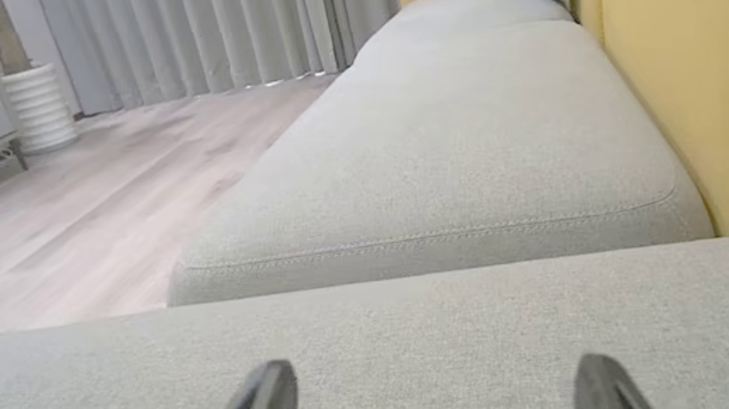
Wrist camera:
What's the camera's distance to the point at 332,54?
(1) 607 centimeters
(2) 390 centimeters
(2)
Give me the depth of the point at 261,65.
(1) 91 centimeters
(2) 192 centimeters
(3) 406 centimeters
(3)
Quick one: depth of the point at 313,24?
(1) 390 centimeters
(2) 225 centimeters
(3) 675 centimeters
(4) 130 centimeters
(1)
For the point at 85,239 and the point at 436,287, whose distance to the camera is larger?
(1) the point at 85,239
(2) the point at 436,287
(1)
Is the point at 121,79 nearer than 800 centimeters to the camera or not?
(1) Yes
(2) No
(1)
Now find how far the point at 85,239 is from the point at 292,148.
(1) 87 centimeters
(2) 132 centimeters
(2)
